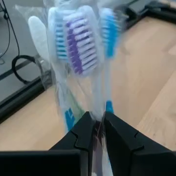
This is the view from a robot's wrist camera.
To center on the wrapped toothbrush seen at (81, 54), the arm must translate left.
